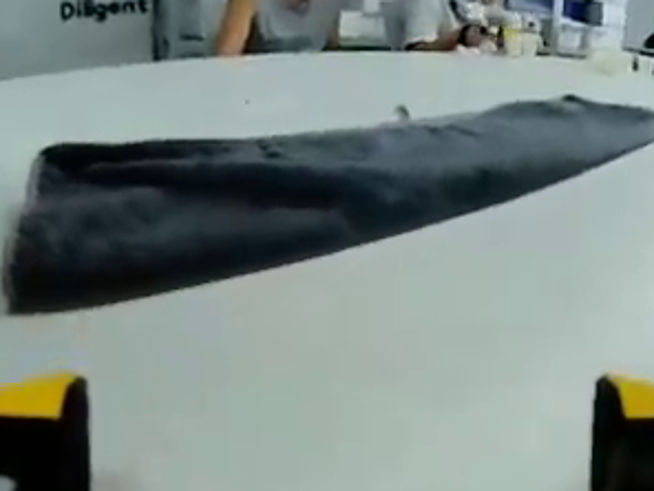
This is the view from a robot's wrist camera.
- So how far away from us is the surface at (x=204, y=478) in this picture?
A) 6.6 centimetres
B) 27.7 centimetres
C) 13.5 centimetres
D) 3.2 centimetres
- C
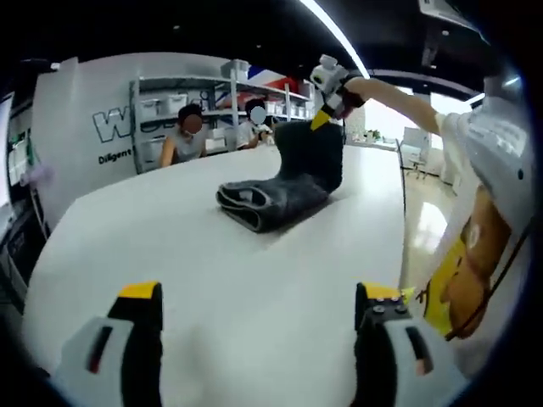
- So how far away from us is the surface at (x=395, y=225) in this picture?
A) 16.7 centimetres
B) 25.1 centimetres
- B
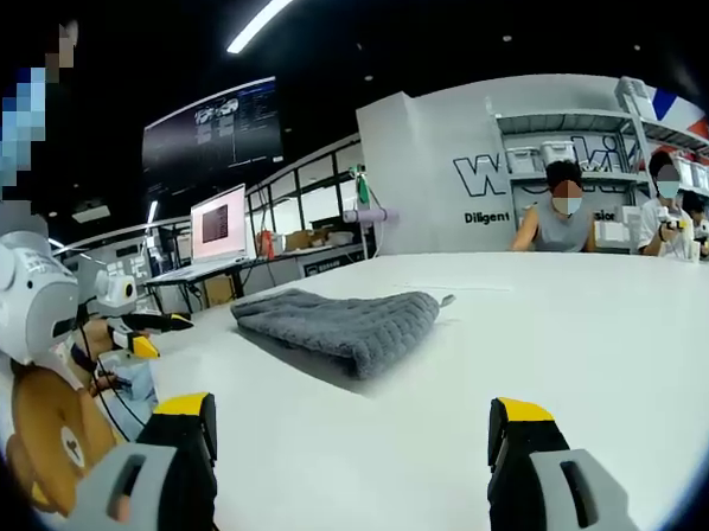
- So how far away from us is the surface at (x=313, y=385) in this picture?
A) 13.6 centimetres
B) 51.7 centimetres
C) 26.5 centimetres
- C
